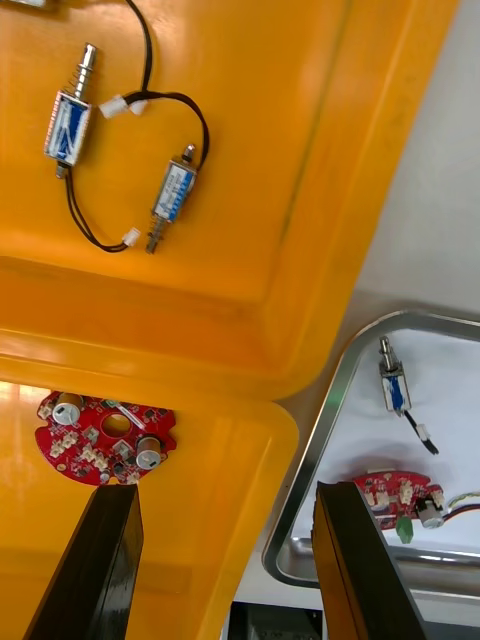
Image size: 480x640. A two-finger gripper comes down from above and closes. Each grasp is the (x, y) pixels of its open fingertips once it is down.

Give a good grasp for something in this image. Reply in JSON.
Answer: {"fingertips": [[375, 419], [424, 391]]}

